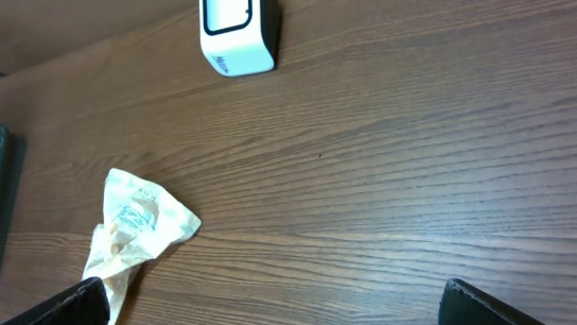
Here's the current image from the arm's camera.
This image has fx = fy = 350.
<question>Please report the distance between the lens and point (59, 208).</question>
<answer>~556 mm</answer>
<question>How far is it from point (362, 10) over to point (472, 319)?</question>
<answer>~416 mm</answer>
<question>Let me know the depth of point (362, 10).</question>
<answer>~429 mm</answer>
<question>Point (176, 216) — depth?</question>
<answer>~415 mm</answer>
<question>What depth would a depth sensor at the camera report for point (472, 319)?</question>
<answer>~81 mm</answer>
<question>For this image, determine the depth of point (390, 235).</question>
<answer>~333 mm</answer>
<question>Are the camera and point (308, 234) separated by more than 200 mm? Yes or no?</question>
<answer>yes</answer>
